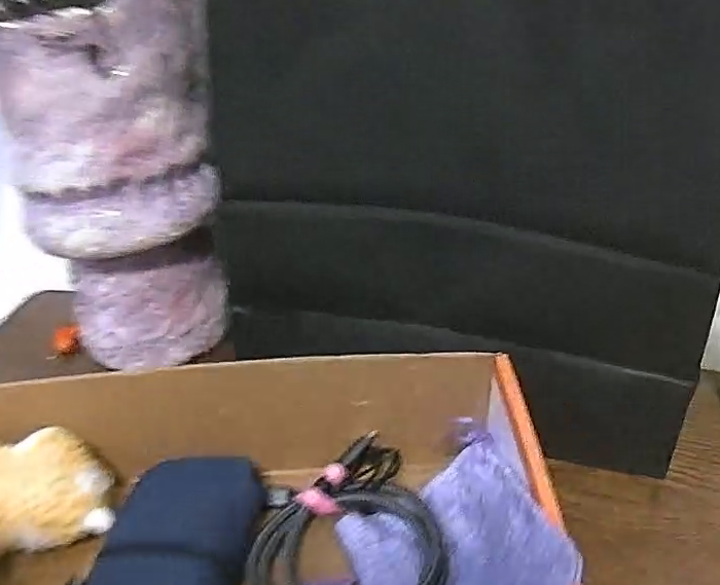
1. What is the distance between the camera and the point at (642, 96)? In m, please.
0.299 m.
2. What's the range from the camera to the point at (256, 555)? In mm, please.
323 mm.
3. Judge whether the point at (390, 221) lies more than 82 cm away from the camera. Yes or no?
No.
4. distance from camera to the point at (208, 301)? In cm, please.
47.8 cm.
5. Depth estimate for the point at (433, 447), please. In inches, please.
14.9 in.
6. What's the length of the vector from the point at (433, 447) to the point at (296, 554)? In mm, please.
90 mm.
